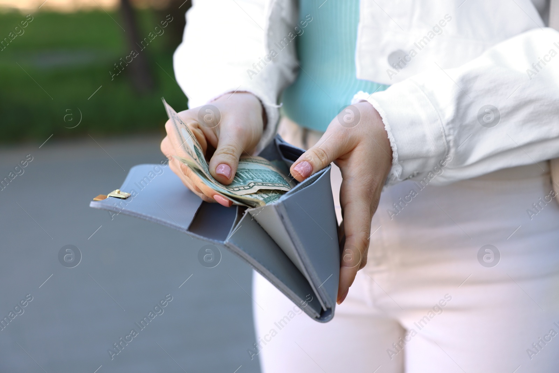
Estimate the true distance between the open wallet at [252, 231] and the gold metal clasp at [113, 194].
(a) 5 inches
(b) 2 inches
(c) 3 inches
(a) 5 inches
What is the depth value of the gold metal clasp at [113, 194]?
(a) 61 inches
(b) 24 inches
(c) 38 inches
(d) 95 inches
(b) 24 inches
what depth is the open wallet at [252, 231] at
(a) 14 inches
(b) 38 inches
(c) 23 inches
(c) 23 inches
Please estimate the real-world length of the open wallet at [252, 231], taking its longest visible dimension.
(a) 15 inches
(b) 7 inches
(b) 7 inches
